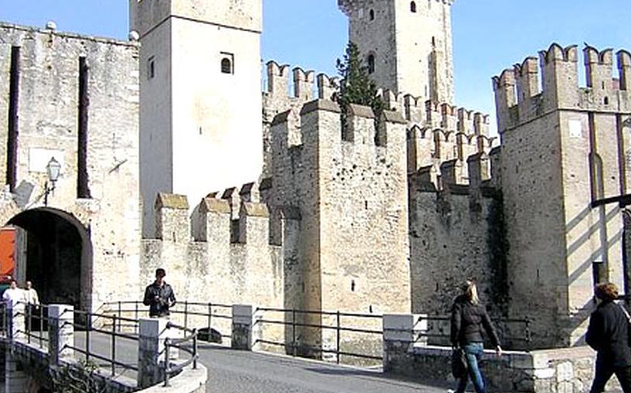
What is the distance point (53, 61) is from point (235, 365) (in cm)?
1025

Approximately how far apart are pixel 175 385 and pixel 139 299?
1296 cm

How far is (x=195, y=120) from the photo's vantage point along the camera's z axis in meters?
31.3

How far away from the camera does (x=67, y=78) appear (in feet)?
71.6

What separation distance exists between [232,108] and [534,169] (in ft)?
36.5

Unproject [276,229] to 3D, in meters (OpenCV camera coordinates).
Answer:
(-1.12, 0.97, 25.33)

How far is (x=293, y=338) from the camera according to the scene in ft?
78.4

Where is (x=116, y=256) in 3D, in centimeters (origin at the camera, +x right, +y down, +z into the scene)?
(-496, 149, 2173)

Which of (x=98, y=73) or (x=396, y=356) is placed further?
(x=98, y=73)

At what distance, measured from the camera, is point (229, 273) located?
949 inches

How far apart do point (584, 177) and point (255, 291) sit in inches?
452

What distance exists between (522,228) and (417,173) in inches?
157

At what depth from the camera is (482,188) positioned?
30.7m

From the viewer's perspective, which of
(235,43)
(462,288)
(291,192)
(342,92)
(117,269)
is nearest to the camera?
(462,288)

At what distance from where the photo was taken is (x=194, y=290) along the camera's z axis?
76.9 ft

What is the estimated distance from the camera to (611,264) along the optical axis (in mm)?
27872

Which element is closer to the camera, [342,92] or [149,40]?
[149,40]

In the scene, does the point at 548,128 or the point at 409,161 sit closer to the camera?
the point at 548,128

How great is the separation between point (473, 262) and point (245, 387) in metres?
18.0

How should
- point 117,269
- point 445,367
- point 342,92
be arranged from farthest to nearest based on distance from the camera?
point 342,92, point 117,269, point 445,367

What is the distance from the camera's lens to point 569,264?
27.4m

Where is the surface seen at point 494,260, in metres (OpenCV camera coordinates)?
(6.18, 2.21, 30.07)

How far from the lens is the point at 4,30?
835 inches
